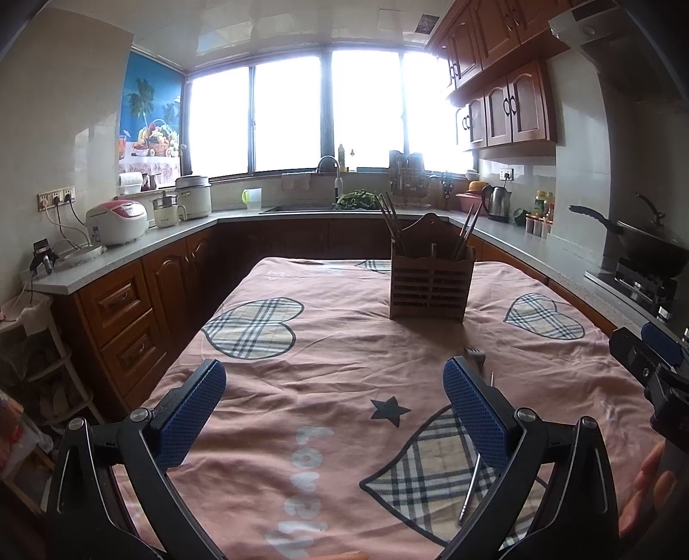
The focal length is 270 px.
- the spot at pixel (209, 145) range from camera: 204 cm
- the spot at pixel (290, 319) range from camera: 46 cm
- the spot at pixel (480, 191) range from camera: 159 cm
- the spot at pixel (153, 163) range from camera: 161 cm
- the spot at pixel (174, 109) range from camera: 171 cm
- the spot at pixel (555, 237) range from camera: 82 cm
